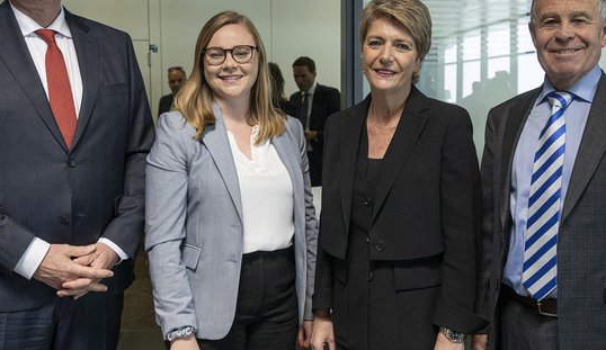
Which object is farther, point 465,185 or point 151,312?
point 151,312

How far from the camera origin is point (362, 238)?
69.4 inches

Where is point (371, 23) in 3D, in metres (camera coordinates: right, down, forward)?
(0.20, -0.44, 1.77)

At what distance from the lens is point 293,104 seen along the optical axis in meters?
6.43

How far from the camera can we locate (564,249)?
1.63 meters

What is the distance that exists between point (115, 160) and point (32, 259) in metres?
0.38

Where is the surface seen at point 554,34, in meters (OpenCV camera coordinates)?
(0.70, -0.39, 1.70)

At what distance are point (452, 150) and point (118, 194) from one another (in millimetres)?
1031

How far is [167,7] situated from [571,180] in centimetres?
722

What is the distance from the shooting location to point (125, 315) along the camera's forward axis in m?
4.77

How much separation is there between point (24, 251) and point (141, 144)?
487 mm

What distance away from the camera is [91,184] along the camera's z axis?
71.7 inches

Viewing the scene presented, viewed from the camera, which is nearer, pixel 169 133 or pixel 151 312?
pixel 169 133

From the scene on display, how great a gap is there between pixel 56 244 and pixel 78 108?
406 mm

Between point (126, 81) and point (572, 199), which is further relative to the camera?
point (126, 81)

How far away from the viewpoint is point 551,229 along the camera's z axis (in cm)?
169

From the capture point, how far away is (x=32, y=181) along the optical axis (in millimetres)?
1749

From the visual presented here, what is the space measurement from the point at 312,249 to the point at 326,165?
12.5 inches

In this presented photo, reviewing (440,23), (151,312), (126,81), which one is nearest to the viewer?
(126,81)

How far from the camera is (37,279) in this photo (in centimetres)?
175

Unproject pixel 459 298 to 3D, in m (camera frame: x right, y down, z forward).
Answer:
(0.43, 0.34, 1.68)

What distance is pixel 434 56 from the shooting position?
367 cm

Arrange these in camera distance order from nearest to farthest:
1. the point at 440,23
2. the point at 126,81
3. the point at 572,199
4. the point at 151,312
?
the point at 572,199, the point at 126,81, the point at 440,23, the point at 151,312
